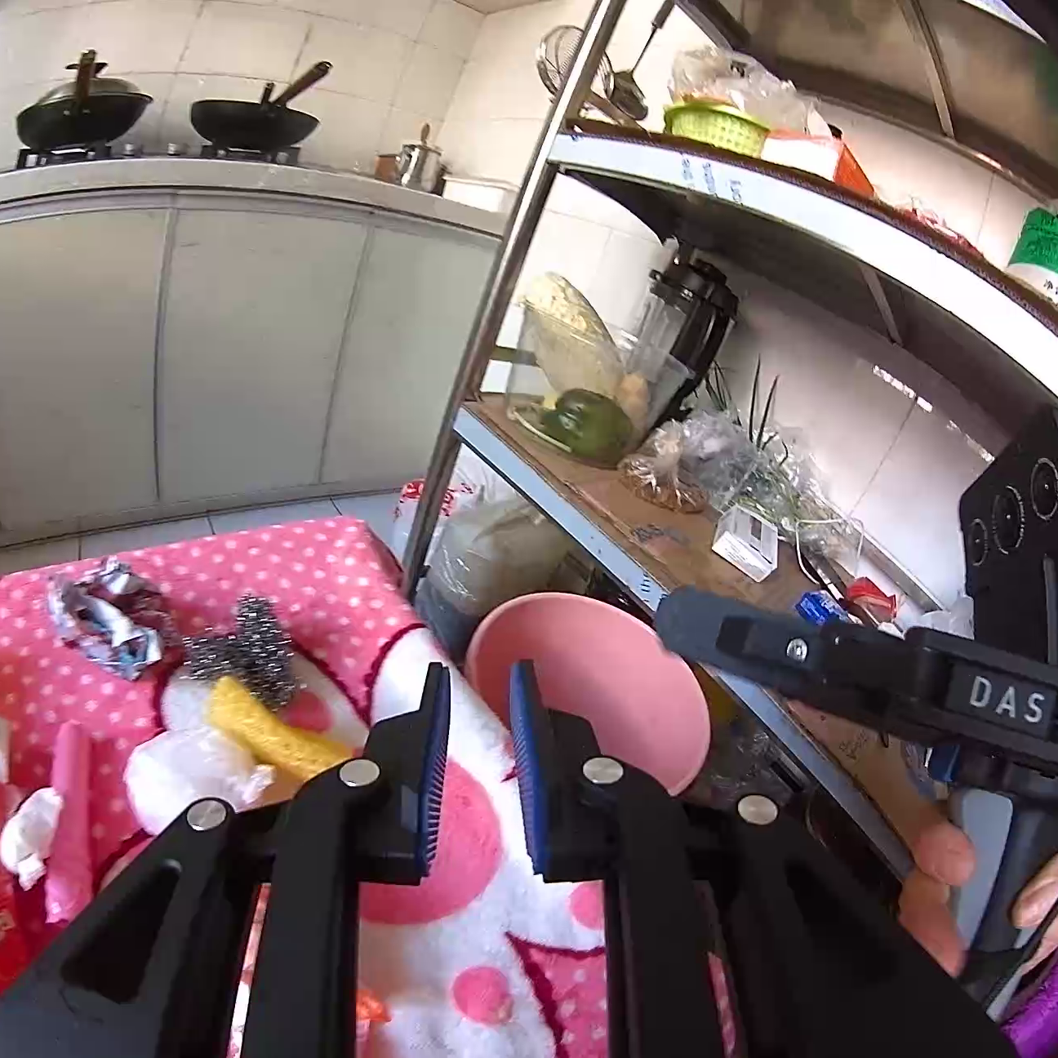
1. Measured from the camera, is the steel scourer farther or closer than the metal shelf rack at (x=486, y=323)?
closer
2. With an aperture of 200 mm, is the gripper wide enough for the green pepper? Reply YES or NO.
YES
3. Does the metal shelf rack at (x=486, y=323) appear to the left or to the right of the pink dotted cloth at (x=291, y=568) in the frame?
right
